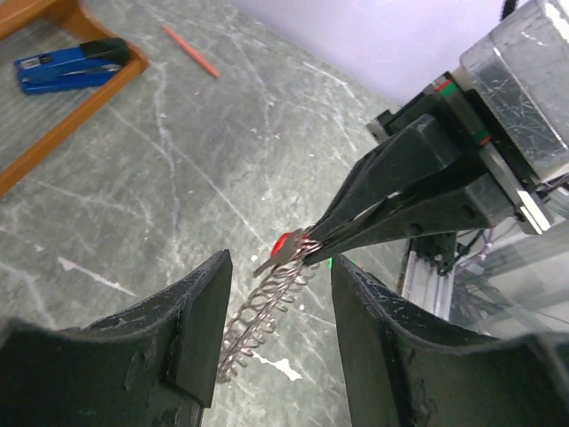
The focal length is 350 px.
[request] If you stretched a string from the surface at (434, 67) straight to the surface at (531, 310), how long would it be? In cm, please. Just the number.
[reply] 54.9
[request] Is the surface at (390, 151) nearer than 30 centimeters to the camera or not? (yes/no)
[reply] Yes
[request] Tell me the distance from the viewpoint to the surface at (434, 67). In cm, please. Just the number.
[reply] 72.5
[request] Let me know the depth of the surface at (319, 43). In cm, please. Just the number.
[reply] 77.2
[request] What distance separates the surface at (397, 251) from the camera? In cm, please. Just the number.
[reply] 58.4
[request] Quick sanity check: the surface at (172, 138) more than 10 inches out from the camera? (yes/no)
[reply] Yes
